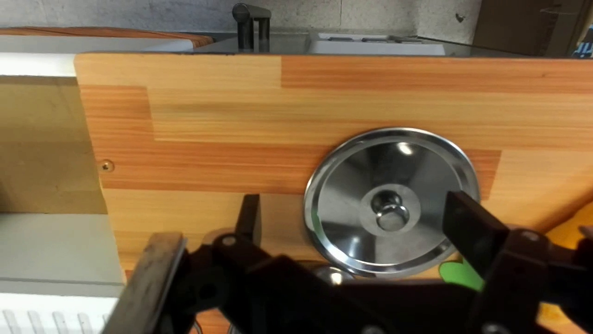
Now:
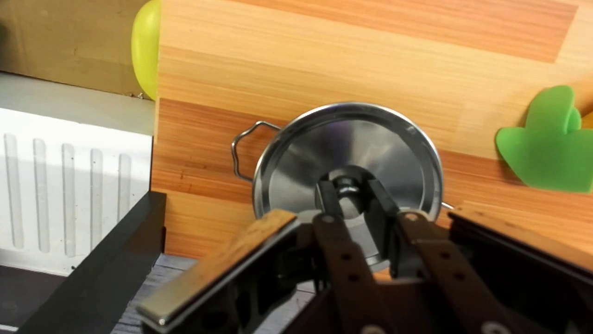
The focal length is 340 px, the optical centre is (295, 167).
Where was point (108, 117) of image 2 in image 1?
[88, 273]
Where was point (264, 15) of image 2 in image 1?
[197, 198]
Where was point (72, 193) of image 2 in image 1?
out of view
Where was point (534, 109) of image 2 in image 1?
hidden
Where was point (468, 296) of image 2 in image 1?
on the gripper
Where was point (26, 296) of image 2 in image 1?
out of view
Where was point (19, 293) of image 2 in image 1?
out of view
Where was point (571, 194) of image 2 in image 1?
hidden
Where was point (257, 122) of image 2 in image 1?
hidden
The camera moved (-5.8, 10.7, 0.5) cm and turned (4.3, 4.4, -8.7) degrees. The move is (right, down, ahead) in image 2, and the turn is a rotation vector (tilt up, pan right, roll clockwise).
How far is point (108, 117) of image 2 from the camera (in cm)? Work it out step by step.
Same point in image 1: (88, 273)
Lens distortion: small
With the camera's turn undone = (88, 273) rotated by (-4.3, -4.4, 8.7) degrees = (28, 271)
Disparity in y = 271 - 117 = 154 px
Pixels from centre = 271 - 167 = 104 px
Depth = (focal length × move down - pixels from centre × move ahead) / disparity = (340 × 10.7 - 104 × 0.5) / 154 = (3638 - 52) / 154 = 3586 / 154 = 23.3 cm
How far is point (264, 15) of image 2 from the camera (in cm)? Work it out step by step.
Same point in image 1: (197, 198)
Lens distortion: small
With the camera's turn undone = (197, 198) rotated by (-4.3, -4.4, 8.7) degrees = (161, 207)
Disparity in y = 207 - 15 = 192 px
Pixels from centre = 207 - 167 = 40 px
Depth = (focal length × move down - pixels from centre × move ahead) / disparity = (340 × 10.7 - 40 × 0.5) / 192 = (3638 - 20) / 192 = 3618 / 192 = 18.8 cm
